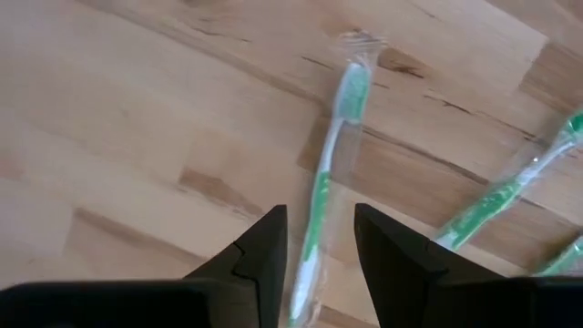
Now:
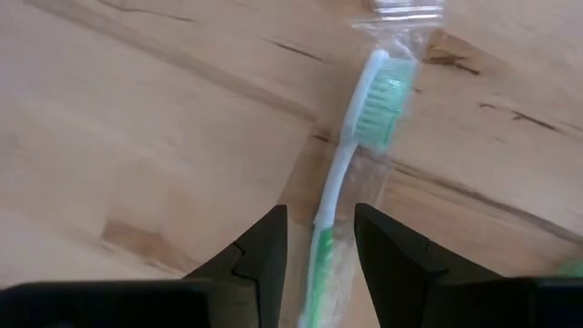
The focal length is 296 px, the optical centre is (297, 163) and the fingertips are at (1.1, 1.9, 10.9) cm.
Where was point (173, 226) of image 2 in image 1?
[230, 173]
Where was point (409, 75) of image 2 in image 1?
[368, 78]
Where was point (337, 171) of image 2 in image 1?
[331, 135]
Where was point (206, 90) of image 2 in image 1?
[256, 85]
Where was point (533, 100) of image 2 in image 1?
[454, 95]
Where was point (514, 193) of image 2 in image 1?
[446, 152]
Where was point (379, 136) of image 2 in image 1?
[353, 114]
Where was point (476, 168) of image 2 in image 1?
[423, 135]
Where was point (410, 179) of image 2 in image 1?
[379, 141]
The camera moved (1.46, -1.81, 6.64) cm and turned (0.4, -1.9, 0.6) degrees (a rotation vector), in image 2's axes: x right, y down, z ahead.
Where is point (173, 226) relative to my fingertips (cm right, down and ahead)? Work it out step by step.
Same point in image 1: (230, 173)
Lens distortion: small
Corrected for the turn = (230, 173) rotated by (-0.4, 1.9, -0.6) degrees = (240, 176)
Shift in x = 240 - 173 = 67 px
Pixels from centre = 240 - 297 = -57 px
Depth = (focal length · move right - pixels from centre · move ahead) / shift = (296 · 1.46 - (-57) · 6.64) / 67 = (432.16 - (-378.48)) / 67 = 810.64 / 67 = 12.1 cm
Right of the camera = (x - centre x) · depth / focal length = (173 - 297) · 12.1 / 296 = -5.1 cm
Down from the camera = (y - centre y) · depth / focal length = (226 - 163) · 12.1 / 296 = 2.6 cm
Offset = (right, down, depth) - fingertips = (-5.1, 2.6, 12.1) - (1.1, 1.9, 10.9) = (-6.2, 0.7, 1.2) cm
Between the fingers? no
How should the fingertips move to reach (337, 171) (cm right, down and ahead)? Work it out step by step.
Same point in image 1: (331, 135)
Lens distortion: small
Corrected for the turn = (331, 135) rotated by (-0.4, 1.9, -0.6) degrees = (341, 137)
Shift in y = 137 - 171 = -34 px
Pixels from centre = 137 - 163 = -26 px
Depth = (focal length · move down - pixels from centre · move ahead) / shift = (296 · (-1.81) - (-26) · 6.64) / (-34) = (-535.76 - (-172.64)) / (-34) = -363.12 / (-34) = 10.7 cm
Right of the camera = (x - centre x) · depth / focal length = (337 - 297) · 10.7 / 296 = 1.4 cm
Down from the camera = (y - centre y) · depth / focal length = (171 - 163) · 10.7 / 296 = 0.3 cm
Offset = (right, down, depth) - fingertips = (1.4, 0.3, 10.7) - (1.1, 1.9, 10.9) = (0.3, -1.6, -0.2) cm
Between the fingers? maybe
